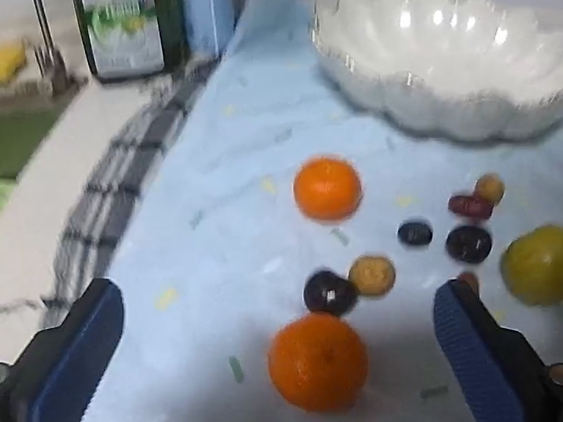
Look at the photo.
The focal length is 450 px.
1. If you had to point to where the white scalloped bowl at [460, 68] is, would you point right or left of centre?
Right.
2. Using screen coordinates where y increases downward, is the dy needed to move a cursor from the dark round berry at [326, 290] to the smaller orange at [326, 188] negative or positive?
Negative.
